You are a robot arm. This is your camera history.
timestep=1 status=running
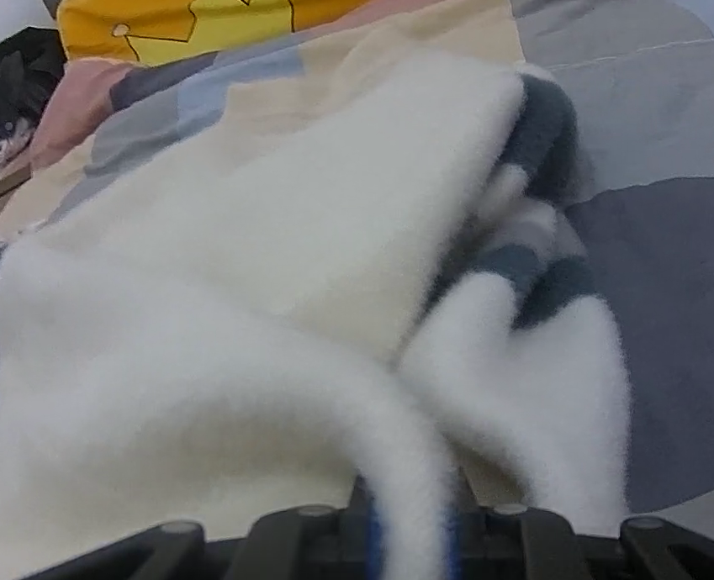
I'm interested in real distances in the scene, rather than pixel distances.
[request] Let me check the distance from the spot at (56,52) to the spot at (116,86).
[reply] About 46.3 cm.
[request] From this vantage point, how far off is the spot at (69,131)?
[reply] About 89.4 cm.
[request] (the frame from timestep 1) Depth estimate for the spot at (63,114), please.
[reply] About 90.4 cm.
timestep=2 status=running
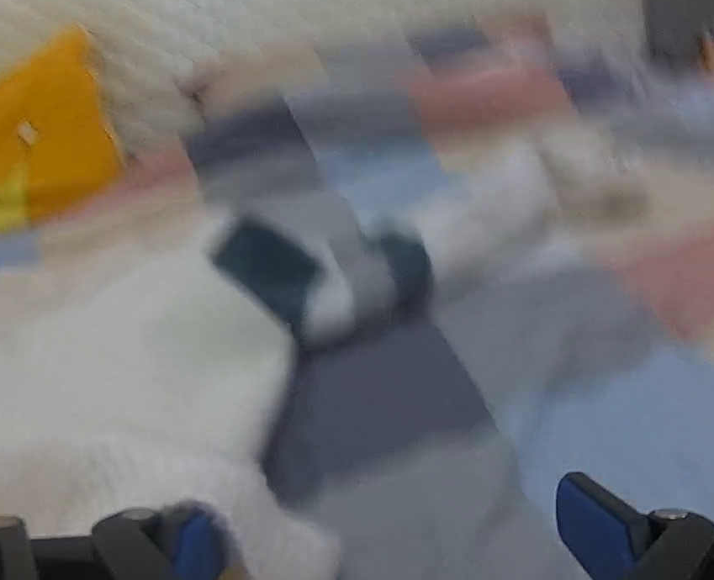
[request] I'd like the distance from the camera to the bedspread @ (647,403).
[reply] About 31.5 cm.
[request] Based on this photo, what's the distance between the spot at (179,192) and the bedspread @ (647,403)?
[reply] About 69.6 cm.
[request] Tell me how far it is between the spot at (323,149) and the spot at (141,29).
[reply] About 51.8 cm.
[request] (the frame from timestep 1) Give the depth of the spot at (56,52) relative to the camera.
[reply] About 117.2 cm.
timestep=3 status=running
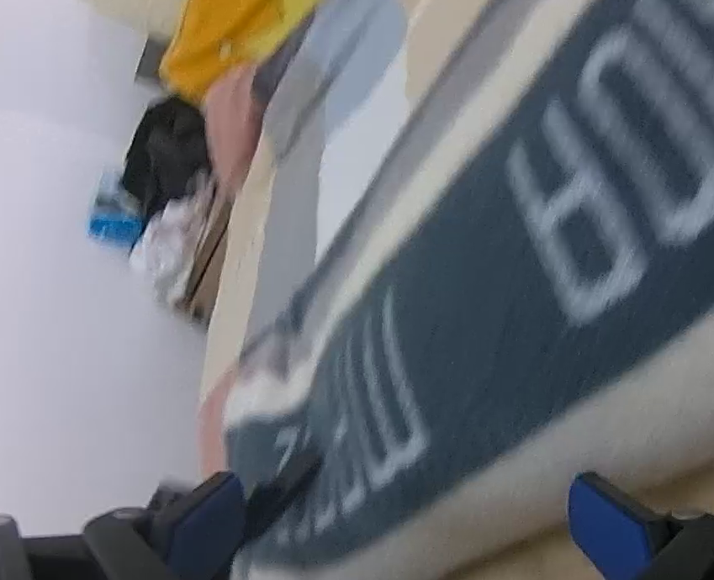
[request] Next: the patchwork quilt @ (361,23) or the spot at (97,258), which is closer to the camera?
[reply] The patchwork quilt @ (361,23).
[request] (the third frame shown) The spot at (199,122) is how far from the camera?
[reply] About 135.4 cm.
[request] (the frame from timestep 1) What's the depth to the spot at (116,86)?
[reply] About 87.0 cm.
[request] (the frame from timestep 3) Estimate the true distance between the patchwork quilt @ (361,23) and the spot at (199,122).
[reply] About 72.6 cm.
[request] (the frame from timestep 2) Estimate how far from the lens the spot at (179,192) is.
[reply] About 84.3 cm.
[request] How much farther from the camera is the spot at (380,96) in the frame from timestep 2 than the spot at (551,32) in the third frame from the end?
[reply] 32.4 cm.
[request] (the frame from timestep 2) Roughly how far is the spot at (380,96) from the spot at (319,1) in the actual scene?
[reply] About 39.0 cm.
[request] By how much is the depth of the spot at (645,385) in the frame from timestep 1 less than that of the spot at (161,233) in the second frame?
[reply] 54.0 cm.
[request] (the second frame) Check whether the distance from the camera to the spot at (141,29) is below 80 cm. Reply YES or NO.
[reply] NO.
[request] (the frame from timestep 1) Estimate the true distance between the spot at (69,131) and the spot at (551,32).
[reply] About 72.7 cm.
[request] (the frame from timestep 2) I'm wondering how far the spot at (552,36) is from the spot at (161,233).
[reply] About 92.5 cm.
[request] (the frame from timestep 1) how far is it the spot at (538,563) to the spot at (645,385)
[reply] About 16.5 cm.
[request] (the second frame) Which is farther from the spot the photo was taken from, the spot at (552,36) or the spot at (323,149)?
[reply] The spot at (552,36).
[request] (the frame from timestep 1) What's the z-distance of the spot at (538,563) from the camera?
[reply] About 7.5 cm.
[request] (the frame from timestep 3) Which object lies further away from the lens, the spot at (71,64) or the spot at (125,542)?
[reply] The spot at (71,64).
